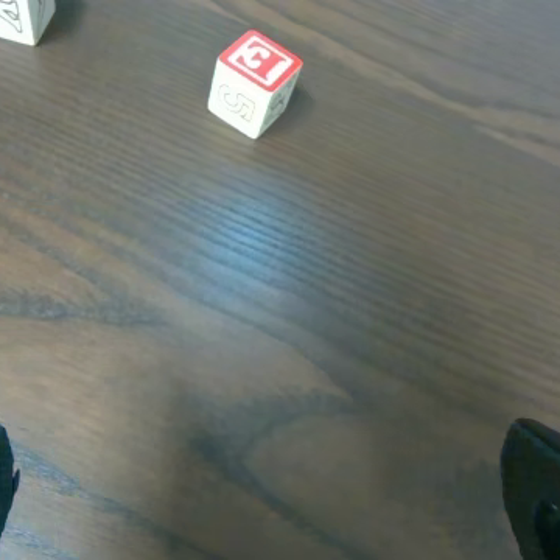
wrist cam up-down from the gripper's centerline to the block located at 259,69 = 2.5 inches up
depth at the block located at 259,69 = 8.7 inches
